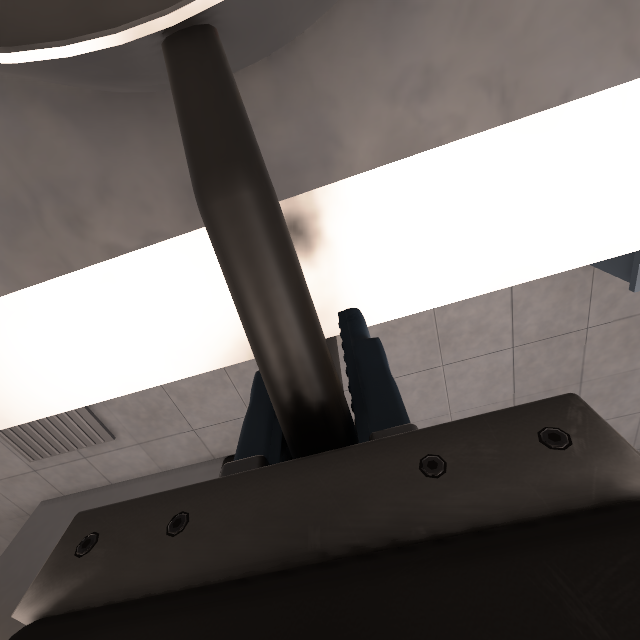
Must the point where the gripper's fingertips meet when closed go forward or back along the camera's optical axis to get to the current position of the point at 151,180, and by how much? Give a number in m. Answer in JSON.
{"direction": "forward", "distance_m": 0.024}

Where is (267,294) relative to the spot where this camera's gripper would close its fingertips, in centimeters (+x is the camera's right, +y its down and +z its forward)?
(-1.3, -1.3, -8.0)

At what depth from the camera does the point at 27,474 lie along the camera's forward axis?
1.68m

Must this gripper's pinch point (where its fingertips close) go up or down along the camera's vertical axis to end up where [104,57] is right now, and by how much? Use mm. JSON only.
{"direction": "up", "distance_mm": 69}

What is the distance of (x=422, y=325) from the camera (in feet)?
4.30

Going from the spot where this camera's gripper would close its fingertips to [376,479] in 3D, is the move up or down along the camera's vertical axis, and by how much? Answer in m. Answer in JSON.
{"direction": "down", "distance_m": 0.021}

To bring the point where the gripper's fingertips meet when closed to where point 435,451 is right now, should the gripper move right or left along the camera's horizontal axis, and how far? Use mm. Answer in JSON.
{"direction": "right", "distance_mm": 21}

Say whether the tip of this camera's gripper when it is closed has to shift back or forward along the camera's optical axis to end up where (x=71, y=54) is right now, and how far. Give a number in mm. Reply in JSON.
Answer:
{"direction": "back", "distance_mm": 83}

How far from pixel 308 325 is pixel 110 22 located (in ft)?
0.46

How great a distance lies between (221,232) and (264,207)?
0.01 meters

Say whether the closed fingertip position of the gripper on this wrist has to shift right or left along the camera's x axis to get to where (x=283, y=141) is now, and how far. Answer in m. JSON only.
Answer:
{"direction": "left", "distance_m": 0.020}

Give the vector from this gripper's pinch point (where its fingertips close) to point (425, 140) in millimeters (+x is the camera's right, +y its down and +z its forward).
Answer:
(56, -103, 19)

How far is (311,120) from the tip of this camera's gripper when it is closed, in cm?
11.1

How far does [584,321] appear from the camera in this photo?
1322 mm

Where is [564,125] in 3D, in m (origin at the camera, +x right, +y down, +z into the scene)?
(0.132, -0.105, 0.175)

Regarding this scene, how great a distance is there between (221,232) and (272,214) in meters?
0.01

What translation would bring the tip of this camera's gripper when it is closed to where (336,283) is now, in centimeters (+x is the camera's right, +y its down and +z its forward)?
(1.0, -3.2, 6.2)

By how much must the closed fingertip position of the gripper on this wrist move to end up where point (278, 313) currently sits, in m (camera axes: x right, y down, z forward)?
(-0.010, -0.009, -0.079)

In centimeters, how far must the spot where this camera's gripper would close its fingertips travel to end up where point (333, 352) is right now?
66.5

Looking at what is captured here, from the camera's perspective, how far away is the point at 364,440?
0.272ft
